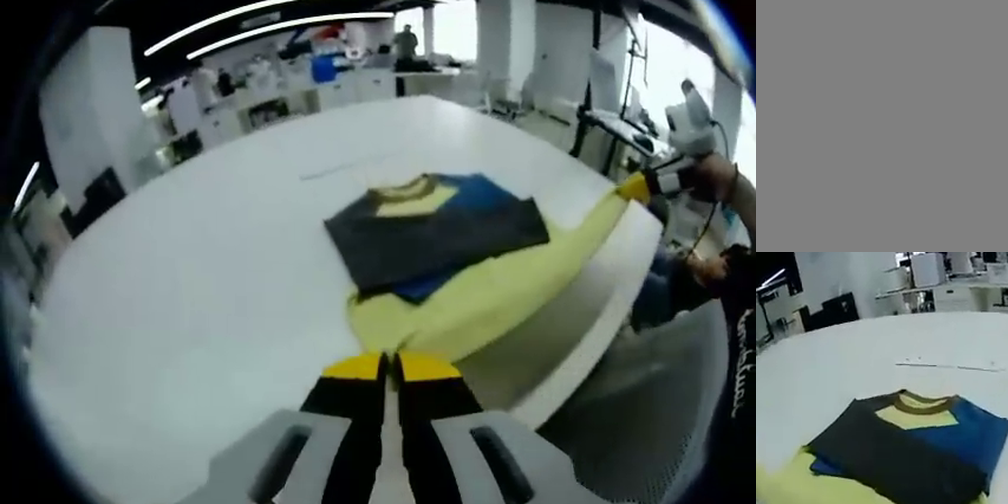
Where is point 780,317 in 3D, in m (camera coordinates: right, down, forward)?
(-2.832, -1.786, 5.965)

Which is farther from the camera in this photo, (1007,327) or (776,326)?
(776,326)

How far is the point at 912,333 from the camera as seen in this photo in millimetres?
907

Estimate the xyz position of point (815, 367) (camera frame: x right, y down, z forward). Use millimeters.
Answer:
(-247, -47, 863)

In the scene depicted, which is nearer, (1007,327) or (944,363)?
(944,363)

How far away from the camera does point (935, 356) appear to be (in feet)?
2.10

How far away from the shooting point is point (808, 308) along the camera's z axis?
3405mm

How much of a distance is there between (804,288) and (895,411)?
3.41m

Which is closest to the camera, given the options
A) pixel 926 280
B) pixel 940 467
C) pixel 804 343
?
pixel 940 467

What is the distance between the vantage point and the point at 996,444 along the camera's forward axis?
292 mm

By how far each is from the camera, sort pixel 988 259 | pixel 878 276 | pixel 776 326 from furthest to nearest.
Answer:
pixel 776 326
pixel 988 259
pixel 878 276

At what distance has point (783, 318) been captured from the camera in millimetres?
5962

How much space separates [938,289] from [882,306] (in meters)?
0.98

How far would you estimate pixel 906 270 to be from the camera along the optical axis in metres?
2.65

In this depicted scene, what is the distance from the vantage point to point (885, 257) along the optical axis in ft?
10.35

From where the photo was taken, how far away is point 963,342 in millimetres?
702

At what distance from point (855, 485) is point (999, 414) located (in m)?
0.26

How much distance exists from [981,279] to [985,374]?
2447 millimetres

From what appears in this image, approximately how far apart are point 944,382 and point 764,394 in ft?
2.19

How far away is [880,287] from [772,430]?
8.649 feet

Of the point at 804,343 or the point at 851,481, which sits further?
the point at 804,343

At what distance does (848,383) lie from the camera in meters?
0.64

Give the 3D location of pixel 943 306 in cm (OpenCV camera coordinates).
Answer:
(60.6, -79.1, 240.0)
